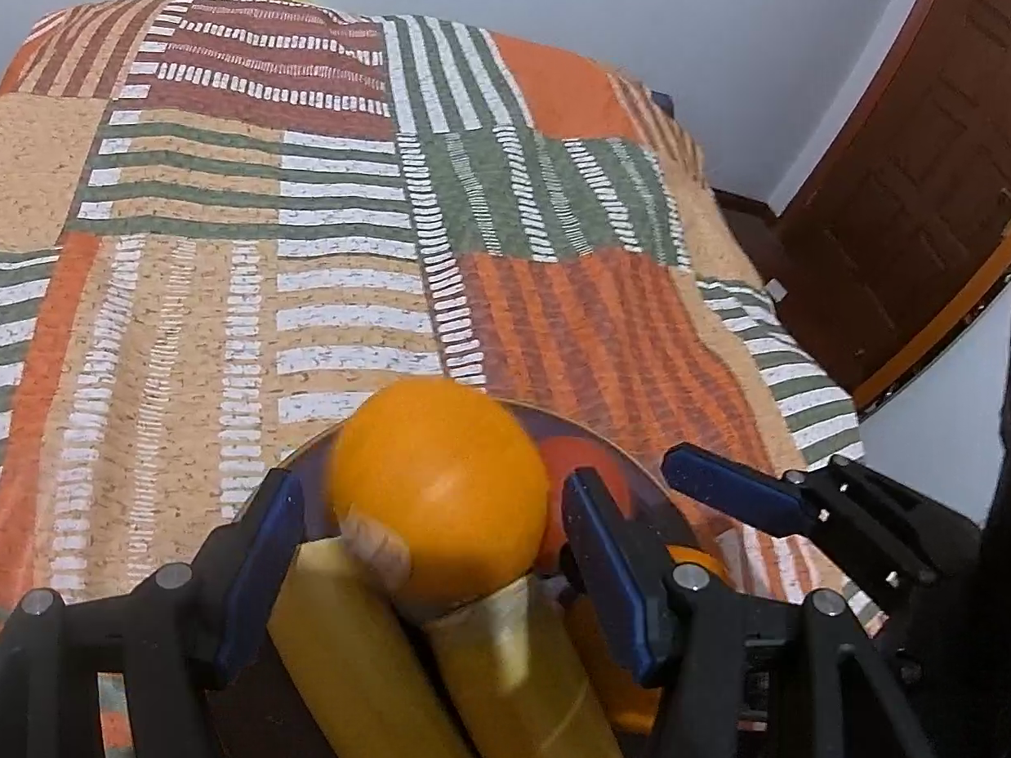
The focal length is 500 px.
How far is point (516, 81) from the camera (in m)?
0.38
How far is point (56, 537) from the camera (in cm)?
12.6
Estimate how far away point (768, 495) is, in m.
0.13
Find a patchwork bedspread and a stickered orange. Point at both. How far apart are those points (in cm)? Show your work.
Patchwork bedspread: pixel (206, 221), depth ≈ 24.3 cm
Stickered orange: pixel (437, 487), depth ≈ 11.2 cm
Offset across the image ≈ 15.9 cm
Depth offset = 24.3 - 11.2 = 13.1 cm
Straight-line distance = sqrt(offset across the image^2 + depth offset^2) = sqrt(15.9^2 + 13.1^2) = 20.6 cm
